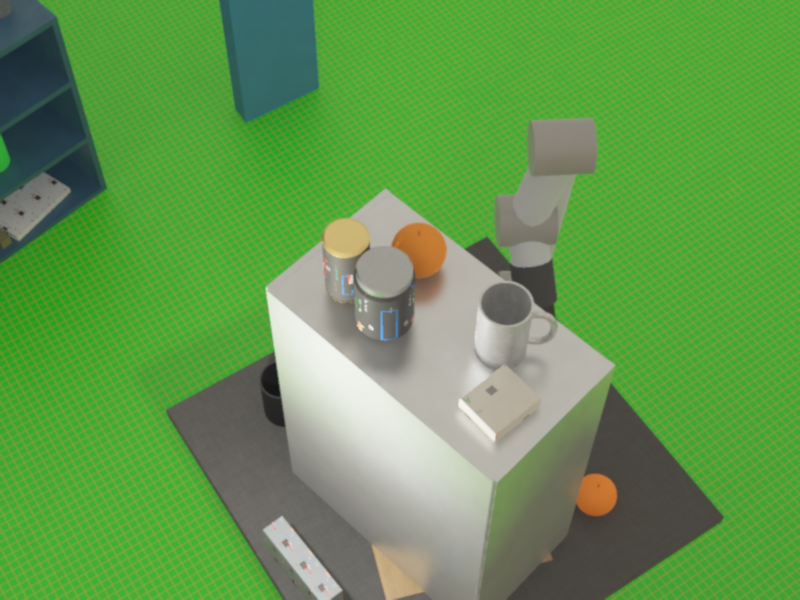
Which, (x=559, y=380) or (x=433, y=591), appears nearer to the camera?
(x=559, y=380)

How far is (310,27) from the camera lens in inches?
149.45

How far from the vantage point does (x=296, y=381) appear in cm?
205.1

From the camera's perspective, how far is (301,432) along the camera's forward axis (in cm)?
220.2

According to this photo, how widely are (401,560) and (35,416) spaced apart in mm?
1503

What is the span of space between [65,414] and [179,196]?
2.450 ft

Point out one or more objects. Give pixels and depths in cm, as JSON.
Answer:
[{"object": "can", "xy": [343, 256], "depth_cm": 177.9}, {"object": "box", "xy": [499, 403], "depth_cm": 176.3}]

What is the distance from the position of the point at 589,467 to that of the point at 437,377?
2.257 ft

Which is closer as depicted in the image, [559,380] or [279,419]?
[559,380]

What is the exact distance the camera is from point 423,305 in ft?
6.162

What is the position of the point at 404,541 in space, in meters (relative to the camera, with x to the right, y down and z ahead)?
(0.007, 0.398, 2.170)

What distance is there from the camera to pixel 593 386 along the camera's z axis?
1.807 metres

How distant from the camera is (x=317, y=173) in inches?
151.56

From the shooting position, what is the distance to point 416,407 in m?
1.789

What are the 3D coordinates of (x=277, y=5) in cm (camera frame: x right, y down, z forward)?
(-33.9, -81.6, 365.0)

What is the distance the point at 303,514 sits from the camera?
2.350m

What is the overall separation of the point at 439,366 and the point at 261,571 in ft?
4.998
